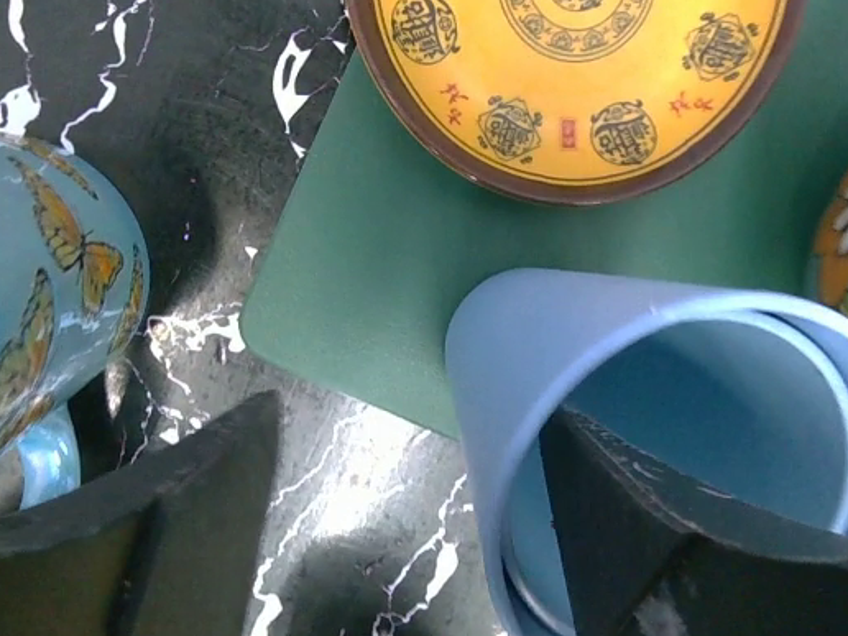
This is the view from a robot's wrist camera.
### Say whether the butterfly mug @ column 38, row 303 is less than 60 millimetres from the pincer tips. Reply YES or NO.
NO

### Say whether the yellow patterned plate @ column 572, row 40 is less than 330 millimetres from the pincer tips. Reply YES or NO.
YES

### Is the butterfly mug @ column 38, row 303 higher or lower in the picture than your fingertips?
higher

